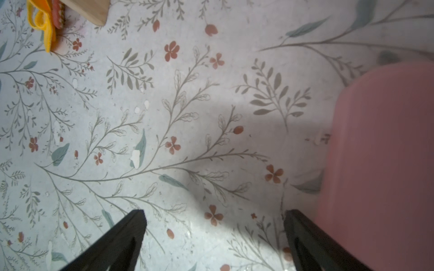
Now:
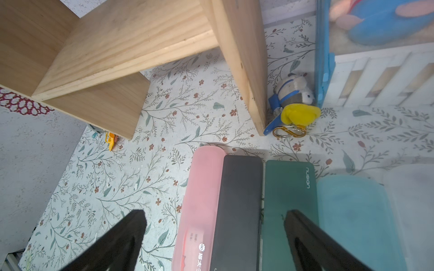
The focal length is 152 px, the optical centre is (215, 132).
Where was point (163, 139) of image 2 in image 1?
[211, 30]
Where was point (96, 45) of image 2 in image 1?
out of view
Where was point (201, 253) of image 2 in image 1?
out of view
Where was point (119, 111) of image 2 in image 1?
out of view
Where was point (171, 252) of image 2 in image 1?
out of view
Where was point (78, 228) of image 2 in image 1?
[9, 219]
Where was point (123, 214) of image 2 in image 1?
[110, 219]
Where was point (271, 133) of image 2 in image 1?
out of view
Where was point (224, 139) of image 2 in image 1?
out of view
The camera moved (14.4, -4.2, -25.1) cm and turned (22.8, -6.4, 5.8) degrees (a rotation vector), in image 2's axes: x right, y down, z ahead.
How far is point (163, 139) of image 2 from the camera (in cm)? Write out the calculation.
In image 1: (211, 30)
Lens distortion: small, but non-square pixels can throw off triangulation
Depth ≈ 40.0 cm
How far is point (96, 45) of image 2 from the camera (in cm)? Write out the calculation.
In image 1: out of view, so can't triangulate
Depth ≈ 22.5 cm
